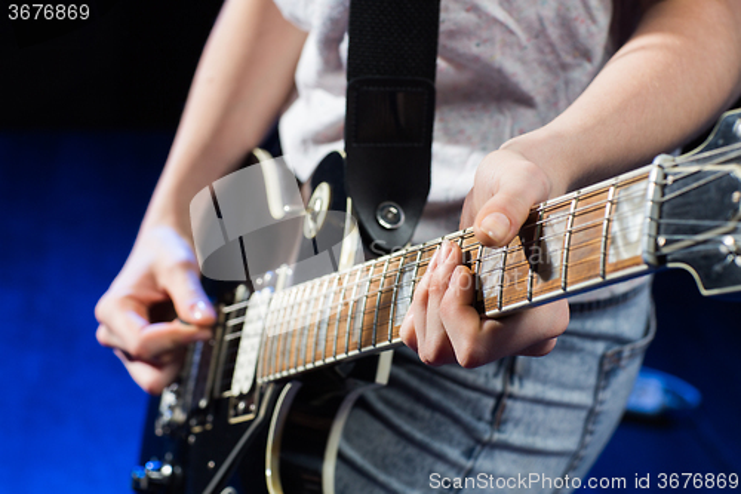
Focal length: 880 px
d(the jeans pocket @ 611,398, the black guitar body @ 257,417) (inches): 9.8
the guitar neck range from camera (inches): 17.3
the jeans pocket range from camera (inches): 24.3
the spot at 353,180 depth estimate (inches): 23.2
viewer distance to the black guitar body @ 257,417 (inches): 24.3
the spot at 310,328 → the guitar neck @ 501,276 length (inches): 6.5
